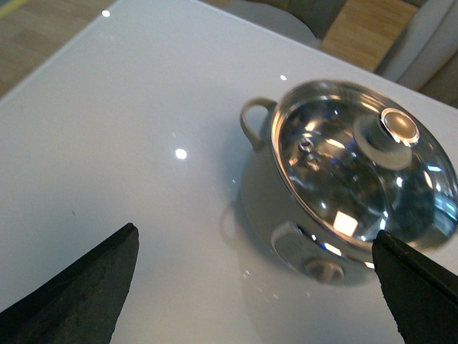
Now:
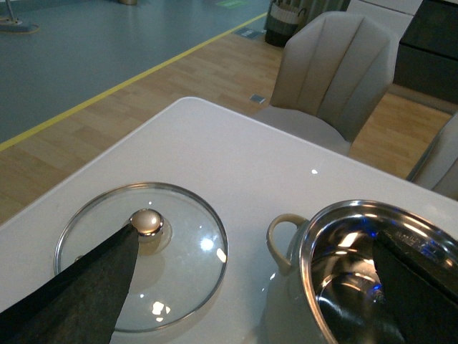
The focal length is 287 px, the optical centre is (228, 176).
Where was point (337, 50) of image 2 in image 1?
out of view
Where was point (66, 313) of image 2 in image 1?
on the gripper
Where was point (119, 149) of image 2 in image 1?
[78, 46]
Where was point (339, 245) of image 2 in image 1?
[305, 128]
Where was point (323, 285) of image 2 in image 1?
[291, 164]
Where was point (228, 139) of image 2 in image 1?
[195, 33]
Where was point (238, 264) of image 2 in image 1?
[214, 153]
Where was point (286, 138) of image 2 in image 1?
[255, 31]
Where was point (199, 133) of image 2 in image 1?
[163, 27]
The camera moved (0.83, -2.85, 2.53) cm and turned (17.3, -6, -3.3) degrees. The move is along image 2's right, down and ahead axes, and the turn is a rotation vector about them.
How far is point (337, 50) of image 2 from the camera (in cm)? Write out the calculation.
In image 1: out of view, so can't triangulate
Depth ~ 127.0 cm
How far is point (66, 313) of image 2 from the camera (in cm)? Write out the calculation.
In image 1: it moves with the camera, so can't triangulate
Depth ~ 6.2 cm
